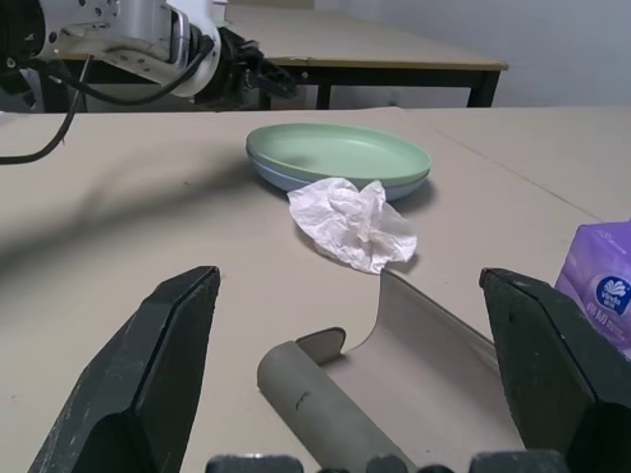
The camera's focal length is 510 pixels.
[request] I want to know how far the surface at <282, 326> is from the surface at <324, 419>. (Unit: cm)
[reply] 10 cm
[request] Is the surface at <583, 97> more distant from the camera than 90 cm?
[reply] Yep
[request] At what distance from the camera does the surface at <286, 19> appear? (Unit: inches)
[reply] 72 in
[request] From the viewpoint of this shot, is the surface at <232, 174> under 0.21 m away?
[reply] Nope
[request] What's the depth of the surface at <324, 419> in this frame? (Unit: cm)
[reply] 22 cm
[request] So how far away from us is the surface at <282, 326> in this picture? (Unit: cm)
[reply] 31 cm
